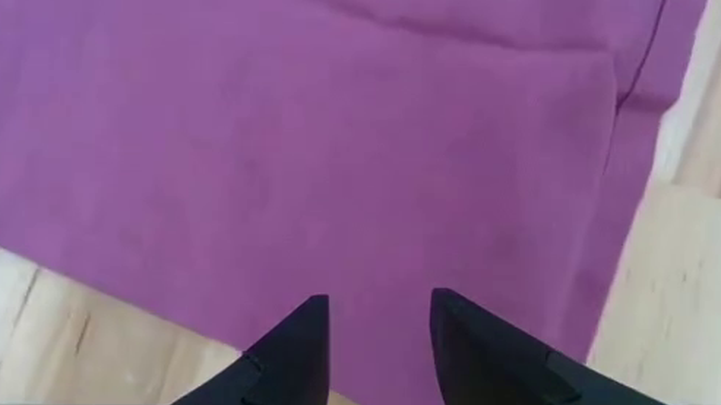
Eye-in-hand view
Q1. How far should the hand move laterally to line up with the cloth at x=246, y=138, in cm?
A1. 3.8 centimetres left

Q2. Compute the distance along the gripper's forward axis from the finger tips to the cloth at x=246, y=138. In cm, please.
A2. Roughly 5.6 centimetres

